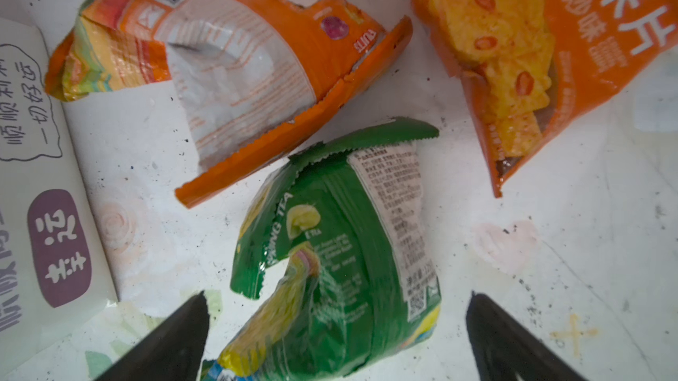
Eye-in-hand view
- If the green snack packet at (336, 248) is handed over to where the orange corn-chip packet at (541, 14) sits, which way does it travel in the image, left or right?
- right
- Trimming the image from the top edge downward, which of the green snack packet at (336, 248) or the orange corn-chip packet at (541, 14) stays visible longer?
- the green snack packet
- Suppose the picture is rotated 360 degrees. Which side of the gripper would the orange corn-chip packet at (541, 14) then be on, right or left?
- right
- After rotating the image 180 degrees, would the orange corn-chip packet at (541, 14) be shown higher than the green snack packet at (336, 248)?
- no
